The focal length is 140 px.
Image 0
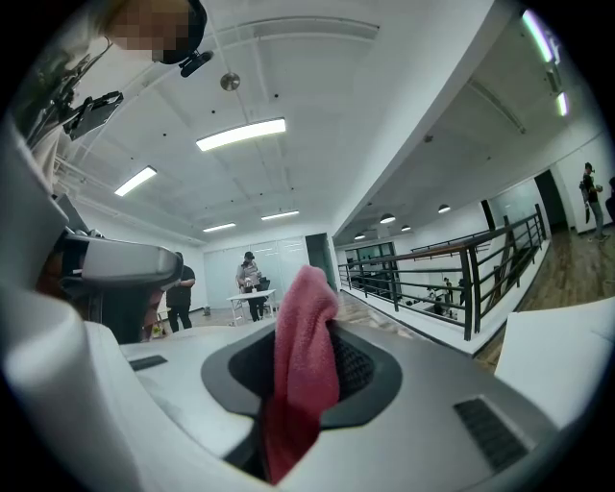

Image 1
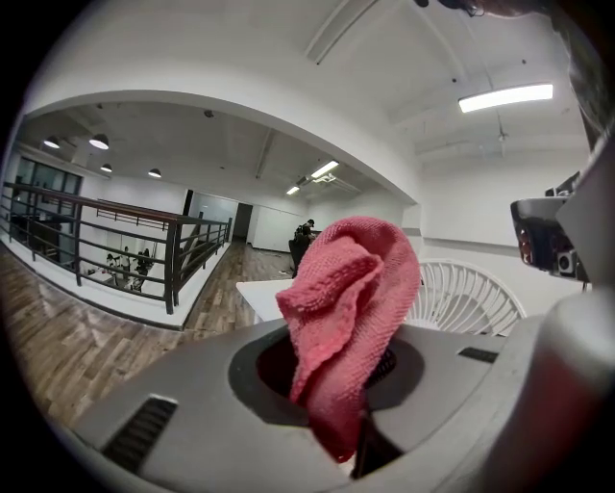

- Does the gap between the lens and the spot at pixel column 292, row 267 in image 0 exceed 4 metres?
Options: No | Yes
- Yes
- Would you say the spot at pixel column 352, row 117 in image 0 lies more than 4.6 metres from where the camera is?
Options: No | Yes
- No
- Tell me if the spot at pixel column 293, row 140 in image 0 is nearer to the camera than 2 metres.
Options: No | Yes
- No
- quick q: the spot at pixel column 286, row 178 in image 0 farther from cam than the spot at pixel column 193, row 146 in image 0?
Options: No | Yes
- Yes
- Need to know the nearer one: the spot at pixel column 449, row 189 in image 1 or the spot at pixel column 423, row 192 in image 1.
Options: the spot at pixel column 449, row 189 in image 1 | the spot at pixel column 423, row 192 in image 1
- the spot at pixel column 449, row 189 in image 1
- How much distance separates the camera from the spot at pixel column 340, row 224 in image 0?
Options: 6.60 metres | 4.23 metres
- 4.23 metres
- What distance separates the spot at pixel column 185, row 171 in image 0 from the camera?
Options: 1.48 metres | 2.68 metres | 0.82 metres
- 2.68 metres
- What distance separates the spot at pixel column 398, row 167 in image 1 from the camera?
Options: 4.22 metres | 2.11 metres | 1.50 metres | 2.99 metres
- 2.11 metres
